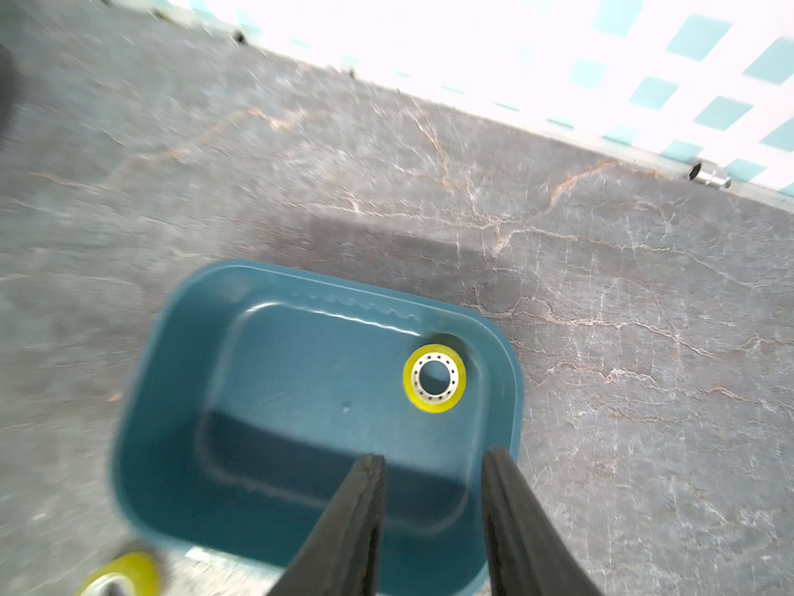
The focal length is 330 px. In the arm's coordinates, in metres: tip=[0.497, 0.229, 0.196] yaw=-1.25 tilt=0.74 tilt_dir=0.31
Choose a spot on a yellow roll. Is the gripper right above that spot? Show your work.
Yellow roll: at (131, 574)
Spot straight below the gripper: (431, 424)
Error right in the picture ≈ -0.214 m
Error up in the picture ≈ -0.098 m
Picture right, in the arm's axes = (cos(yaw), sin(yaw)) = (cos(-1.25), sin(-1.25)) = (0.315, -0.949)
Picture up, in the arm's axes = (-sin(yaw), cos(yaw)) = (0.949, 0.315)
Move = error right × picture right + error up × picture up = -0.214 × (0.315, -0.949) + (-0.098) × (0.949, 0.315) = (-0.160, 0.172) m
Target = tip + move = (0.497, 0.229) + (-0.160, 0.172) = (0.337, 0.401) m
Length of the move = √((-0.160)² + 0.172²) = 0.235 m
Lined up (within 0.02 m)? 0.235 ≥ 0.02, so no
